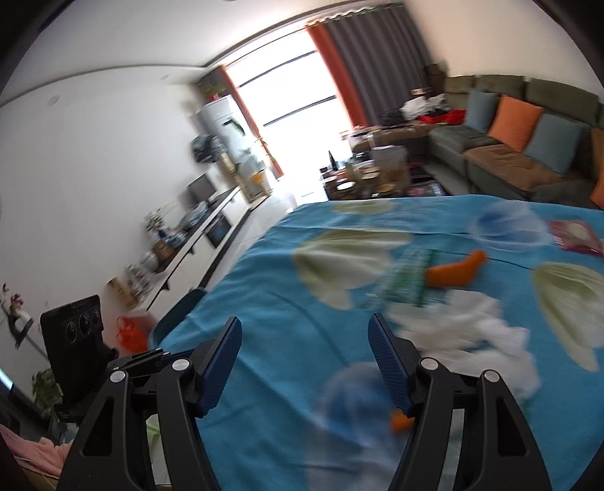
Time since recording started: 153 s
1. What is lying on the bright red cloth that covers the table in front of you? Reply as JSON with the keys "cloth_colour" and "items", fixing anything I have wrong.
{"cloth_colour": "blue, not red", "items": ["crumpled white material", "orange object", "greenish packet", "clear plastic item", "reddish packet"]}
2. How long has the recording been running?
153 seconds
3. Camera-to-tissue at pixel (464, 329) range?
14.6 centimeters
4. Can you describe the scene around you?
I'm in a living area, with my dark gripper fingers held over a covered table that has crumpled white material, an orange object and some packaging on it. Behind it are a dark sofa with cushions, a cluttered low table and a bright window with curtains. A long white cabinet with various items on top runs along the wall on the left.
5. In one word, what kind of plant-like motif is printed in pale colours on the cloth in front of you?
Floral
